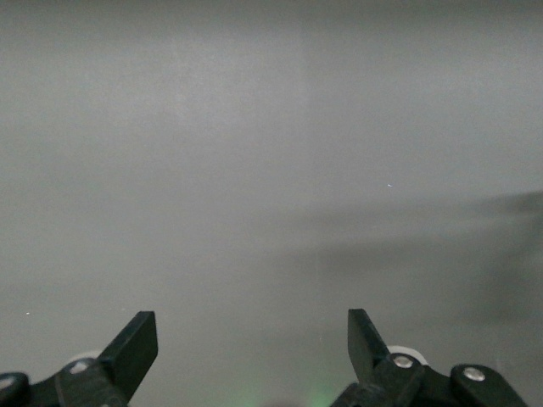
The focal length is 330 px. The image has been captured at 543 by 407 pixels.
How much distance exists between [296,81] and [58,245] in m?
0.522

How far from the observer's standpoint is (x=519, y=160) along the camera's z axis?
1.892 feet

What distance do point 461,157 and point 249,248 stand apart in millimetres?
411

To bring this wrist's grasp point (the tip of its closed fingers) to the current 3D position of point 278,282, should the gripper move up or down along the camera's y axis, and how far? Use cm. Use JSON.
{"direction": "down", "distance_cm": 8.1}

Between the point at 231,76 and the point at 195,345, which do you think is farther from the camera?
the point at 195,345

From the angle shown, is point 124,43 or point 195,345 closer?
point 124,43

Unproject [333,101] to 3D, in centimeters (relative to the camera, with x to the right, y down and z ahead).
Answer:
(9.9, -17.9, 55.4)

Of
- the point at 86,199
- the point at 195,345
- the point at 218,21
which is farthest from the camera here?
the point at 195,345

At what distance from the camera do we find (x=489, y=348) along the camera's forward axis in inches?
25.70

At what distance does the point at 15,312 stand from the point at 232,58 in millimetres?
631

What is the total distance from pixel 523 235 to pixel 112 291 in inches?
30.72

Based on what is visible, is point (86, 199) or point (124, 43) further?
point (86, 199)

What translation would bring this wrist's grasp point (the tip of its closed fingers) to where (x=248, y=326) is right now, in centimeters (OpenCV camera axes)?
(-4.0, 17.0, 47.5)

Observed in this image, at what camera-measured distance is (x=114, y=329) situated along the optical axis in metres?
0.641

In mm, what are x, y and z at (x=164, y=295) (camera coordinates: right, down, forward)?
(-210, 169, 626)

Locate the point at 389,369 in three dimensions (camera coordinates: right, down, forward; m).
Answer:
(0.036, 0.051, 0.103)

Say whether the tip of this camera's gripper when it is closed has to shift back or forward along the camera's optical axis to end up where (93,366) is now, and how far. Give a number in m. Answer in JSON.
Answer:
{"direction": "back", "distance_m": 0.058}

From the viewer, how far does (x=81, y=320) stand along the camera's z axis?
0.636 m

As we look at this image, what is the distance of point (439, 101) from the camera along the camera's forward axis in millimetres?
555

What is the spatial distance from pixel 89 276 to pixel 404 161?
617 millimetres

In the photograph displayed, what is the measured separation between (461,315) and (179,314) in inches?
21.67

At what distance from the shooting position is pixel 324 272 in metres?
0.618

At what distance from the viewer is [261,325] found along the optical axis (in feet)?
2.097

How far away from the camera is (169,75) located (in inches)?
21.45

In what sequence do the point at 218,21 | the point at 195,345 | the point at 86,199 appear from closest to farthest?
1. the point at 218,21
2. the point at 86,199
3. the point at 195,345

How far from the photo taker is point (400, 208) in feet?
1.946

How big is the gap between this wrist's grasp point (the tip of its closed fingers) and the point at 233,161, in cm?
43.8
